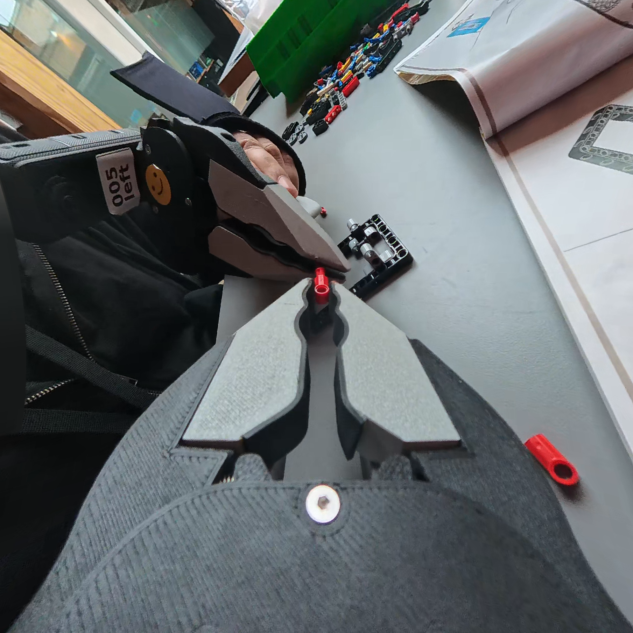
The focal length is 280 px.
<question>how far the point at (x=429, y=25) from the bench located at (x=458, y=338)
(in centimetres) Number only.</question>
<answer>37.5</answer>
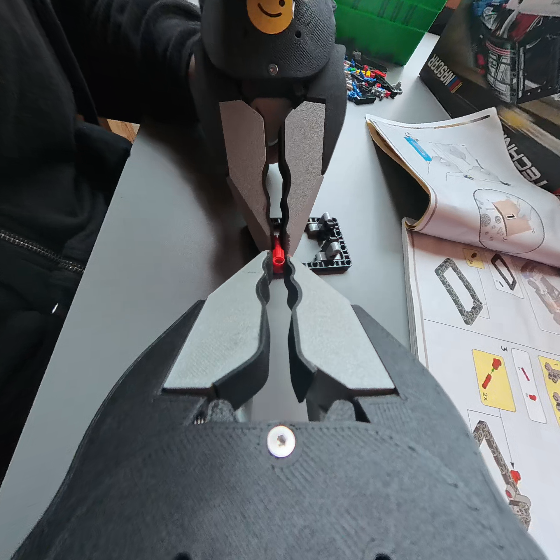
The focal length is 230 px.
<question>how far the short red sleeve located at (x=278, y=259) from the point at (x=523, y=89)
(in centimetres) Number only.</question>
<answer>42.9</answer>
